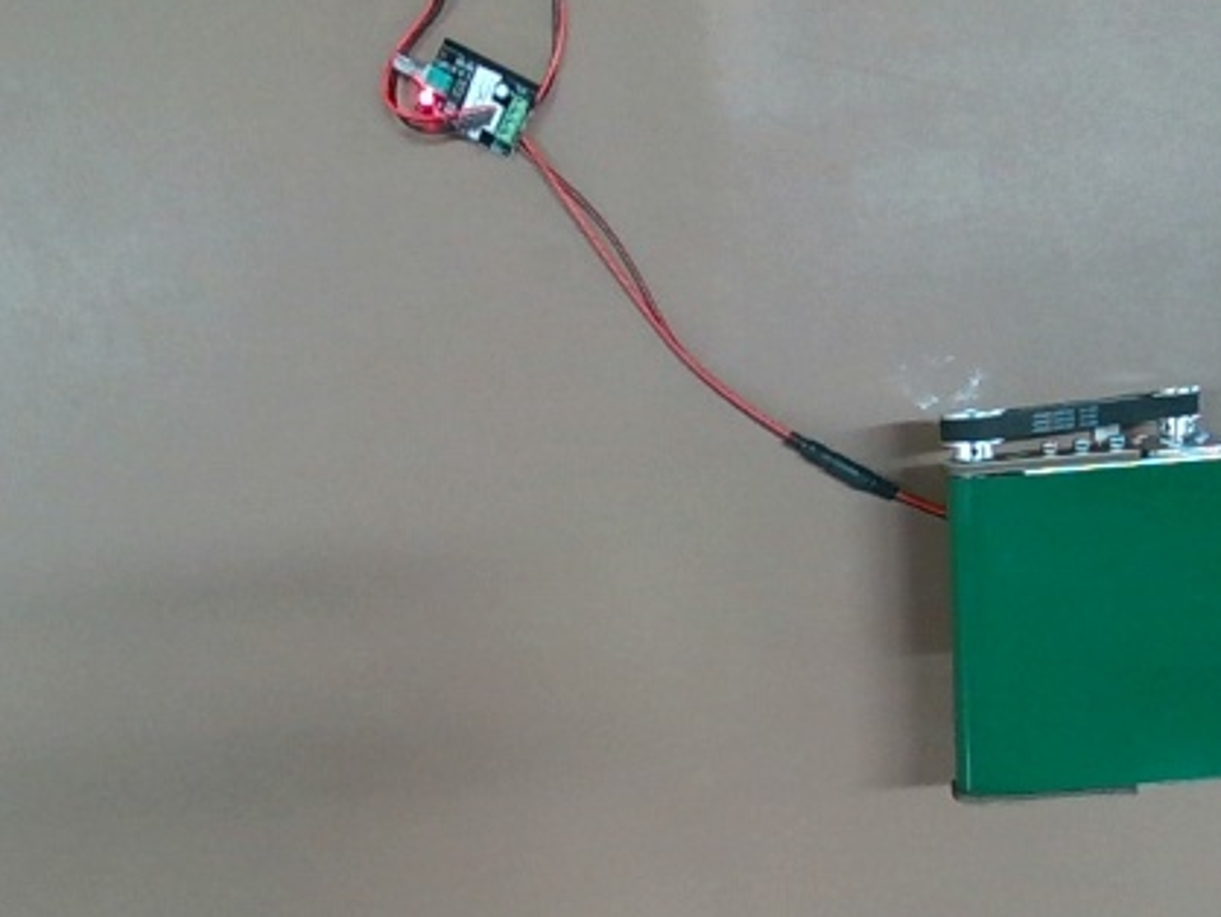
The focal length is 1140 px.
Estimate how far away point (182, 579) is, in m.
0.584
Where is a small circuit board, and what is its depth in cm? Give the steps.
Location: (468, 83)
Endpoints: (424, 72), (524, 121)
Size in the image = √((524 − 424)² + (121 − 72)²) = 111 px
Physical size ≈ 5.0 cm
Depth = focal length × physical size / size in the image = 1140 × 5.0 / 111 = 51.4 cm
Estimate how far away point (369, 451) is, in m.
0.566
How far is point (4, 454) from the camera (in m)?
0.573
